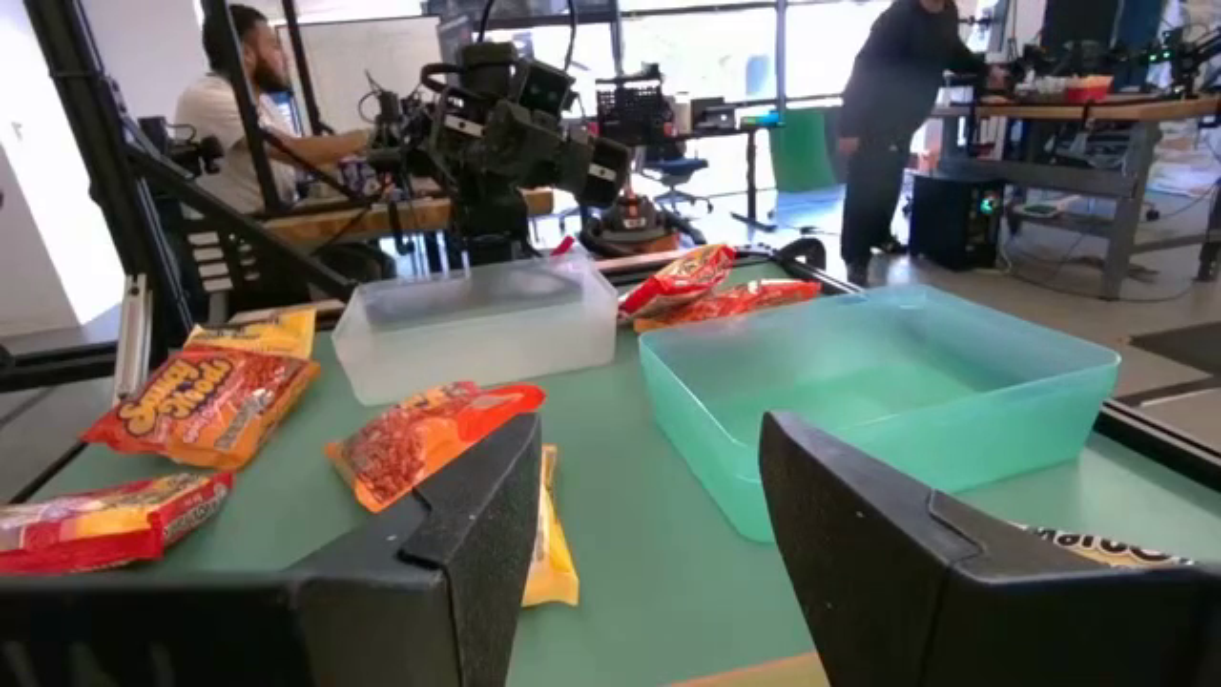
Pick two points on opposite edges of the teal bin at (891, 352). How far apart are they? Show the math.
True span ≈ 26.8 cm
Opposite edges: (673, 444), (1117, 356)
Apparent span = √((1117 - 673)² + (444 - 356)²) = 453 px
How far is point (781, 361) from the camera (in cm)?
48.2
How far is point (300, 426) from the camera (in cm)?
48.7
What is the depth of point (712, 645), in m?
0.253
